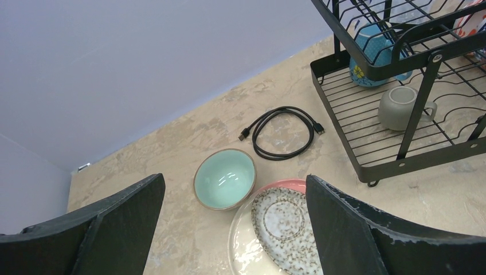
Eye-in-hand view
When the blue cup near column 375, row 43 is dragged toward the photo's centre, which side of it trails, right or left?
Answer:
right
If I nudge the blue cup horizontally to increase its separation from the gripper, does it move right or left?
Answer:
right
